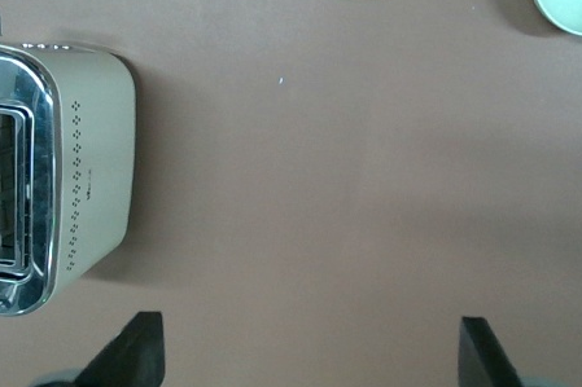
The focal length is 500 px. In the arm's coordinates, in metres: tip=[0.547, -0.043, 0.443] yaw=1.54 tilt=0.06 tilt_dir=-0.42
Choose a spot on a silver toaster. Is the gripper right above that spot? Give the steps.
Silver toaster: at (38, 115)
Where the gripper would land: (344, 152)
Offset right in the image ≈ -0.259 m
Offset up in the image ≈ 0.060 m
Image right, in the arm's axes = (cos(yaw), sin(yaw)) = (cos(1.54), sin(1.54)) = (0.031, 1.000)
Image up, in the arm's axes = (-sin(yaw), cos(yaw)) = (-1.000, 0.031)
Move = offset right * image right + offset up * image up = -0.259 * (0.031, 1.000) + 0.060 * (-1.000, 0.031) = (-0.068, -0.257) m
Goal = tip + move = (0.547, -0.043) + (-0.068, -0.257) = (0.479, -0.300) m
Distance to move = sqrt((-0.068)^2 + (-0.257)^2) = 0.266 m
Lined up (within 0.02 m)? 0.266 >= 0.02, so no
